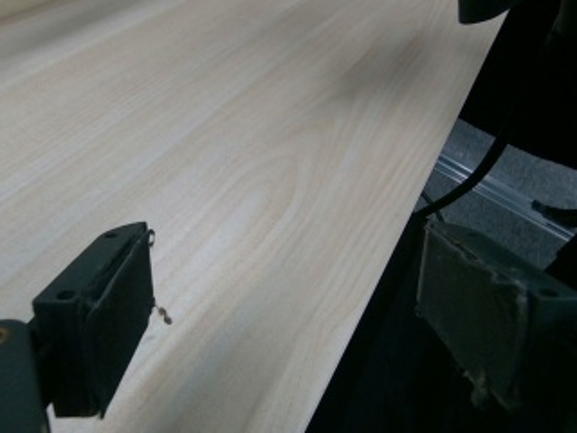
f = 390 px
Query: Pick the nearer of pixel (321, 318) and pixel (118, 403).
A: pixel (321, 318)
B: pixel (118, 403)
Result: B: pixel (118, 403)
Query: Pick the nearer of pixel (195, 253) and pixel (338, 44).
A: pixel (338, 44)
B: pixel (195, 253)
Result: B: pixel (195, 253)
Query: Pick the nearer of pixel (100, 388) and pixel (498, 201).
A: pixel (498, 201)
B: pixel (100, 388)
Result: B: pixel (100, 388)
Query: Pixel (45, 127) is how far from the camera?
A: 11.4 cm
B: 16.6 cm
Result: B: 16.6 cm
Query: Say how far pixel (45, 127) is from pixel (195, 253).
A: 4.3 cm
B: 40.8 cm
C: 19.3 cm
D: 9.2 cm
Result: D: 9.2 cm
